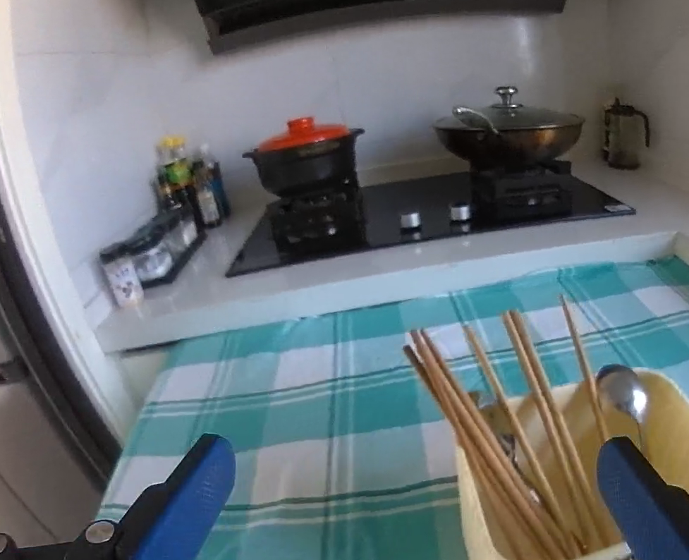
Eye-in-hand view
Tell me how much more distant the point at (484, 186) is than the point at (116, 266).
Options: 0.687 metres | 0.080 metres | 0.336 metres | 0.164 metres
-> 0.164 metres
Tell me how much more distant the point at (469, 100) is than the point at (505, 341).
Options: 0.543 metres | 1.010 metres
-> 0.543 metres
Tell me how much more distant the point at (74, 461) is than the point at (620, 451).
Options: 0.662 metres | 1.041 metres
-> 0.662 metres
